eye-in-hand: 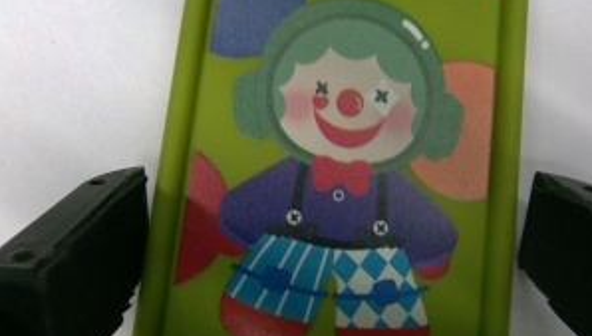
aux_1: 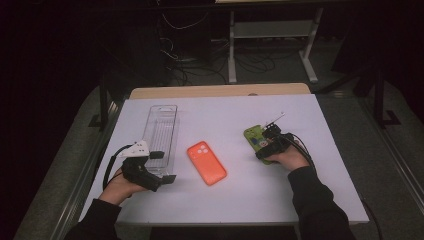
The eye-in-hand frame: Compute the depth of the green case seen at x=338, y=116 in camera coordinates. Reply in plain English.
It's roughly 9.2 cm from the lens.
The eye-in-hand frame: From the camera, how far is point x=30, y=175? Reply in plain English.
Depth: 10.0 cm.
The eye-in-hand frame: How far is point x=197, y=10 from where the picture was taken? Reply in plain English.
Somewhere near 9.4 cm.
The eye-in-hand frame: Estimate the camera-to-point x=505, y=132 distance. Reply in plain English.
I'd say 9.3 cm.
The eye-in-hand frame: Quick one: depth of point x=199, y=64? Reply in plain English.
I'd estimate 9.4 cm.
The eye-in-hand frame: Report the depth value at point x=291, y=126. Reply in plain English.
It's roughly 9.2 cm from the lens.
